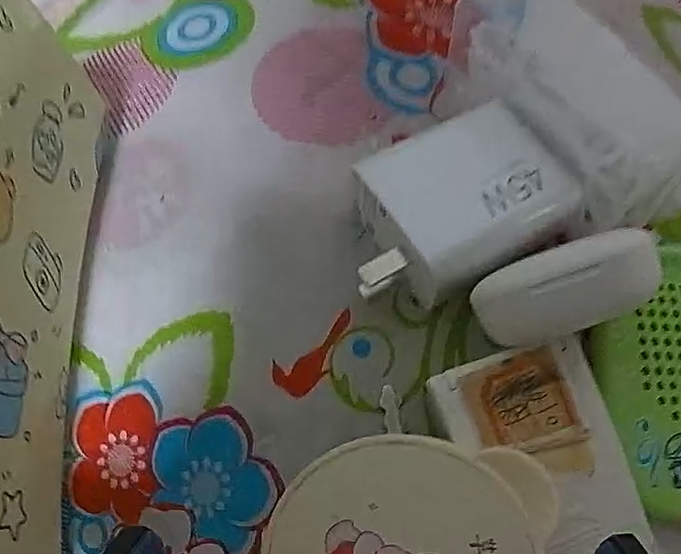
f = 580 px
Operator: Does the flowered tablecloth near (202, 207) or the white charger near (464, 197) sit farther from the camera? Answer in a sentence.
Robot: My answer is the flowered tablecloth.
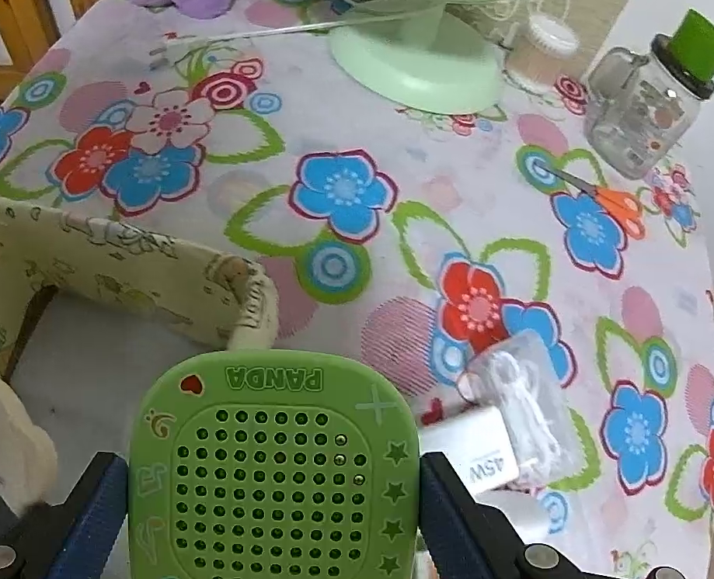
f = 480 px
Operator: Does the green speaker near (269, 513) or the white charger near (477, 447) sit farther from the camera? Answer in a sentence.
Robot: My answer is the white charger.
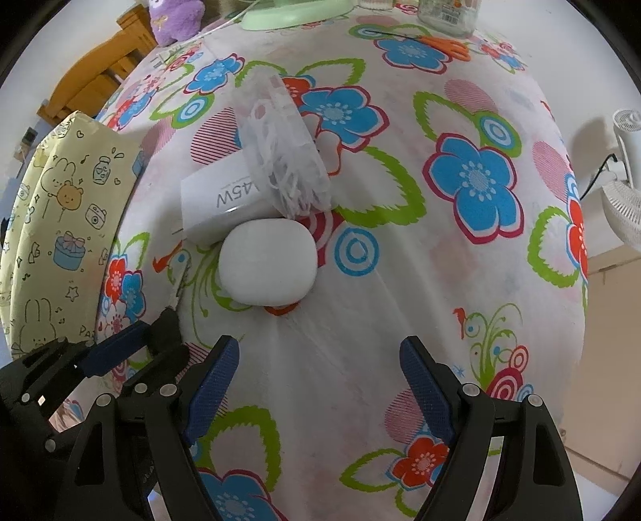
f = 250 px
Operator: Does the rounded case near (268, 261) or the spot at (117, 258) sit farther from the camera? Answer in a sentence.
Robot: My answer is the spot at (117, 258).
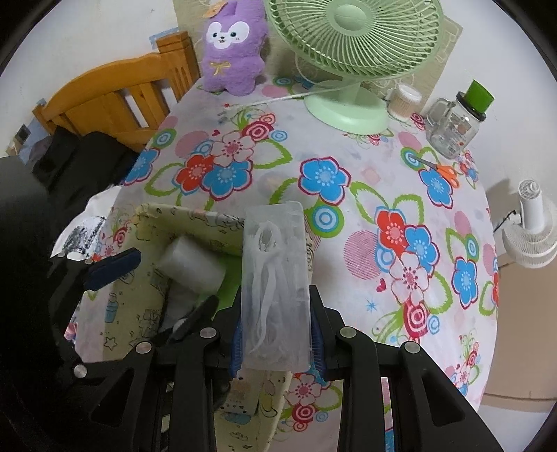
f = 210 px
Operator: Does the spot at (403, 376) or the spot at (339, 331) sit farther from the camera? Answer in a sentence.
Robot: My answer is the spot at (339, 331).
